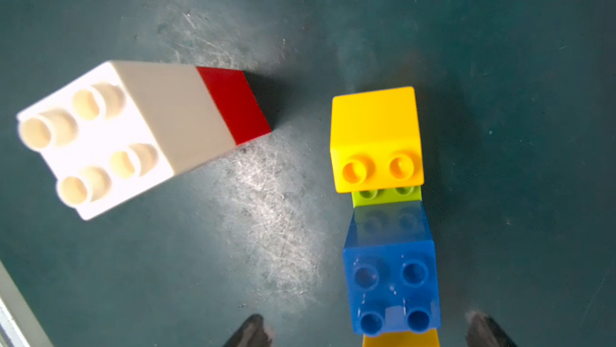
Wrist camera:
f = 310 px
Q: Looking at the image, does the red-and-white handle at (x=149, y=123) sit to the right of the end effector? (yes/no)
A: No
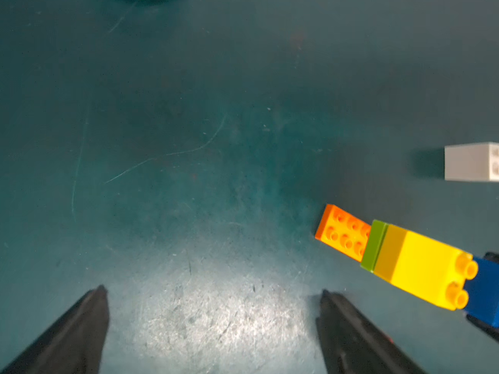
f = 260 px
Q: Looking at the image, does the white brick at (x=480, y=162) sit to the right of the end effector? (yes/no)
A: Yes
